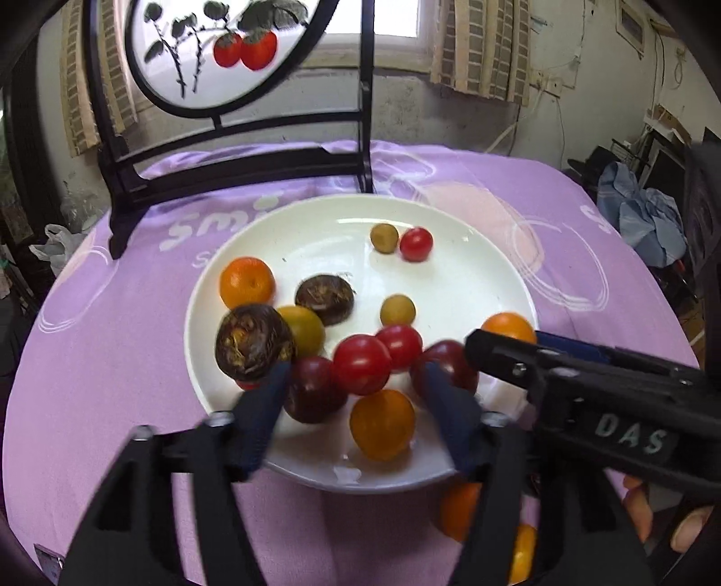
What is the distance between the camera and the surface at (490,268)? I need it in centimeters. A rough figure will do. 22cm, roughly.
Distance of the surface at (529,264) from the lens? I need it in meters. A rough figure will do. About 0.25m from the camera.
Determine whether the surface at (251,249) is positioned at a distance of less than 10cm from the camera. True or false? False
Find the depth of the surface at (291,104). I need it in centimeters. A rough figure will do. Its depth is about 72cm.
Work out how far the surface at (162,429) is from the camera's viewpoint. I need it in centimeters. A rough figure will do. It's about 14cm away.
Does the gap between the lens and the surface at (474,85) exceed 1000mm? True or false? False
